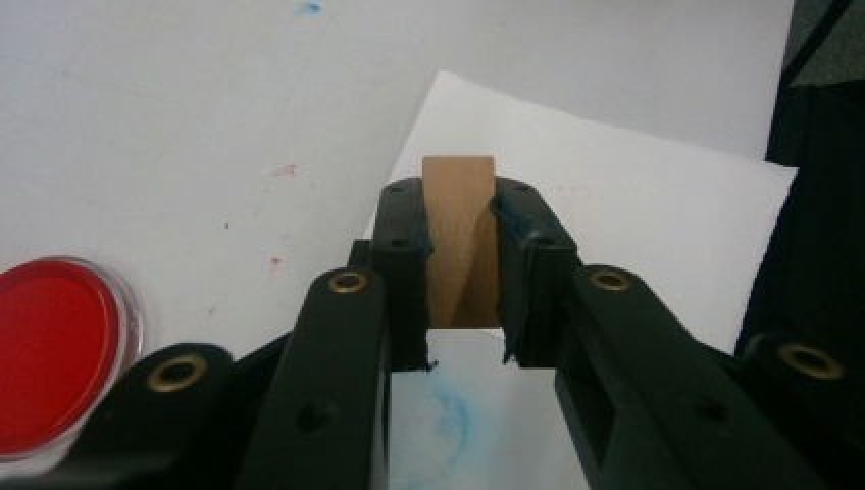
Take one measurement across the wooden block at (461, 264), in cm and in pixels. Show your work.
Real size ≈ 3.9 cm
Edge pixels: (458, 155), (464, 324)
Apparent size = √((464 - 458)² + (324 - 155)²) = 169 px
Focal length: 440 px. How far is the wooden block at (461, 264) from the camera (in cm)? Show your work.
Distance from the camera = focal length · real size / apparent size = 440 · 3.9 / 169 = 10.2 cm
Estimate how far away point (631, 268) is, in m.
0.175
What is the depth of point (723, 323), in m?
0.165
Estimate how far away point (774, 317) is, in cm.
16.7
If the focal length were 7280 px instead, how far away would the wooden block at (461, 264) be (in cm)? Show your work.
Distance from the camera = focal length · real size / apparent size = 7280 · 3.9 / 169 = 168.0 cm
